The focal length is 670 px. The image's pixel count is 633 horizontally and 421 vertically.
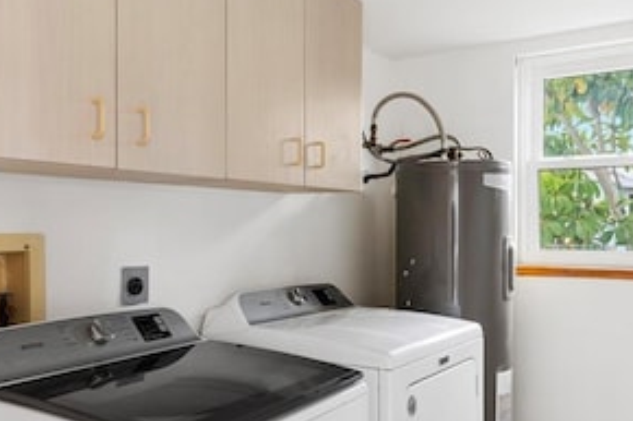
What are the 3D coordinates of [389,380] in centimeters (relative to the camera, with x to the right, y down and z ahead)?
(20, 47, 184)

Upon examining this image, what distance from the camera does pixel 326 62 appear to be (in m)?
2.31

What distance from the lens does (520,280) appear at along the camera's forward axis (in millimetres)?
3084

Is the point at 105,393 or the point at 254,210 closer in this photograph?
the point at 105,393

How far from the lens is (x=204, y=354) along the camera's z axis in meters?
1.77

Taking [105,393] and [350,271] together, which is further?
[350,271]

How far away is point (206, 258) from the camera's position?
2.26m

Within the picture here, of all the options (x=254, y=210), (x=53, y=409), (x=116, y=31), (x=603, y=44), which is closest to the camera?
(x=53, y=409)

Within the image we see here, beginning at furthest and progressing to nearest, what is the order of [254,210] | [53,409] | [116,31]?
[254,210] > [116,31] > [53,409]

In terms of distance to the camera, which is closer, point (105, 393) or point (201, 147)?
point (105, 393)

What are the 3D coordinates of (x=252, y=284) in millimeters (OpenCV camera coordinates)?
(-246, 280, 2472)

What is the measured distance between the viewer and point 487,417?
2.67 m

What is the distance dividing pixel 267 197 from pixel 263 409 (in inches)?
50.7

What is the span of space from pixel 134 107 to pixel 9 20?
0.34 meters

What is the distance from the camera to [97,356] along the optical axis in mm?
1644

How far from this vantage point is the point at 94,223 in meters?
1.87

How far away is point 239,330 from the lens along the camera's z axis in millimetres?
2118

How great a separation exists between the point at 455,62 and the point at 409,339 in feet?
5.51

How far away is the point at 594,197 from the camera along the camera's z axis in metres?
3.02

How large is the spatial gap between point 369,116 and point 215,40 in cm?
150

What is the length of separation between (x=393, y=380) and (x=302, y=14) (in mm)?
1193

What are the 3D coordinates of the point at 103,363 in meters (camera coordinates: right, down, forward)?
(-0.54, 0.39, 1.65)

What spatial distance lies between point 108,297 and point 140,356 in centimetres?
24
